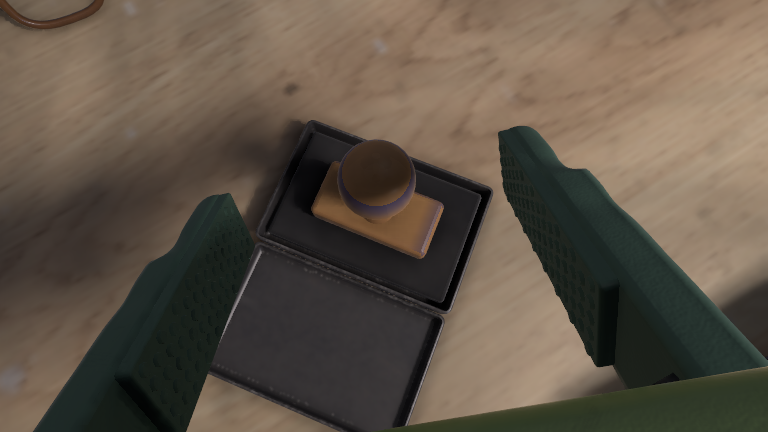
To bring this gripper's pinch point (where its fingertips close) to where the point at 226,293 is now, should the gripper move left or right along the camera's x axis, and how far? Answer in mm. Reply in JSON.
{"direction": "left", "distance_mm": 39}

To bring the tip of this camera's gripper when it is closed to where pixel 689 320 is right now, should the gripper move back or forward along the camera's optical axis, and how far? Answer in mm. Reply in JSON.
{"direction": "back", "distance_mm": 82}

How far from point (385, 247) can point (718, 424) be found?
7.74 inches

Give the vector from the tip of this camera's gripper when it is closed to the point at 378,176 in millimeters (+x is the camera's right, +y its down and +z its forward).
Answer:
(3, -5, 17)

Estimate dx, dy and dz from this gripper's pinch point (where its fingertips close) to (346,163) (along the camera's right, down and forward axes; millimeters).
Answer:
(-9, -11, 23)

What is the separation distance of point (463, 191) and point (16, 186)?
0.254m

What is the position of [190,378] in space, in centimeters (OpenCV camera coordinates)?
(-4.3, 3.6, 9.9)

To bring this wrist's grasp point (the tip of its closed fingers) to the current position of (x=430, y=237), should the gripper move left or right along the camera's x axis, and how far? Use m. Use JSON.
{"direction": "right", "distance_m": 0.028}

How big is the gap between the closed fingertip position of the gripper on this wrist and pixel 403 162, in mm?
28

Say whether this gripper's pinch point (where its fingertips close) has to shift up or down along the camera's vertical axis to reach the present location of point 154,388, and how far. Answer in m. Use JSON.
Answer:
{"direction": "down", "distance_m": 0.043}

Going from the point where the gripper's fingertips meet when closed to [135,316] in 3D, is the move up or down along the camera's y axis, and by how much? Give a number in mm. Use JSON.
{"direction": "down", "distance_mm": 31}

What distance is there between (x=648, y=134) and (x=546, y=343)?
13.9 centimetres

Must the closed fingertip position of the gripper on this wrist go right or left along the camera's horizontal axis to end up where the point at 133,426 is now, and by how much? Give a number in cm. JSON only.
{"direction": "left", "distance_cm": 4.3}

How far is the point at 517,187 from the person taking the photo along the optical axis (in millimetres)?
119

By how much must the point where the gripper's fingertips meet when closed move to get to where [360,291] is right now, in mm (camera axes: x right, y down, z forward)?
(-8, 50, 94)

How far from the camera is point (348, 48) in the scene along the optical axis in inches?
10.87

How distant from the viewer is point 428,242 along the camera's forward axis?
0.718 ft

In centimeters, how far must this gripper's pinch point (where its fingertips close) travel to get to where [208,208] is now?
5.0

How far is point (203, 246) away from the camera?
11.8 cm

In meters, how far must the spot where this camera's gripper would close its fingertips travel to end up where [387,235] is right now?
0.075
